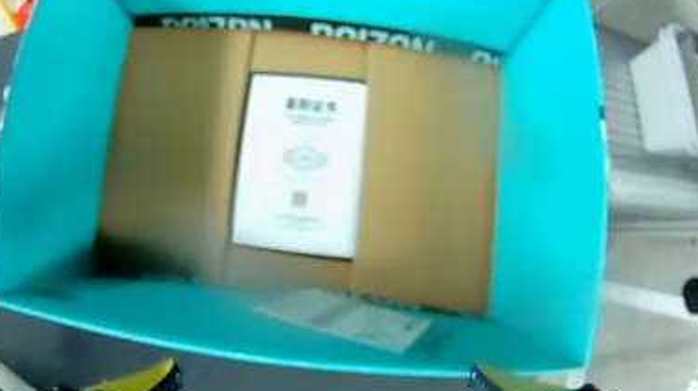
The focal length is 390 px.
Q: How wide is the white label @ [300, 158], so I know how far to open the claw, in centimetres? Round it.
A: The white label @ [300, 158] is approximately 11 cm in width.
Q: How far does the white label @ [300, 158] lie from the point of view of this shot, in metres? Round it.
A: The distance from the camera to the white label @ [300, 158] is 0.34 m.
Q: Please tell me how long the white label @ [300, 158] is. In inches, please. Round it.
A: From one end to the other, the white label @ [300, 158] is roughly 6 in.
